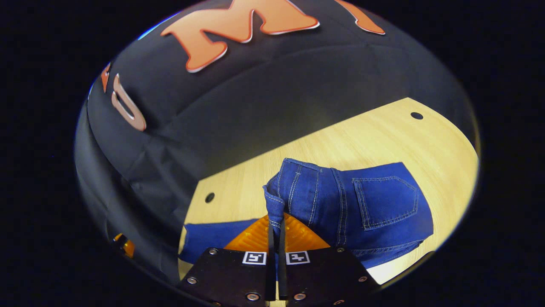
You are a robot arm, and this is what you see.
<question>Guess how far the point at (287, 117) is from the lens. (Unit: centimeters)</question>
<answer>40.9</answer>
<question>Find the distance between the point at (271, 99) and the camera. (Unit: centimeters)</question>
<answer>34.8</answer>
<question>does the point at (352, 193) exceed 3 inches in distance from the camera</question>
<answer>yes</answer>
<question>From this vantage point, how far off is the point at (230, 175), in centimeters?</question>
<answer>50.6</answer>
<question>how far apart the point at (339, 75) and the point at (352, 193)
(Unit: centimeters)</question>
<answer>34.7</answer>
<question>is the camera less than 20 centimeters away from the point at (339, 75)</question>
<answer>no</answer>
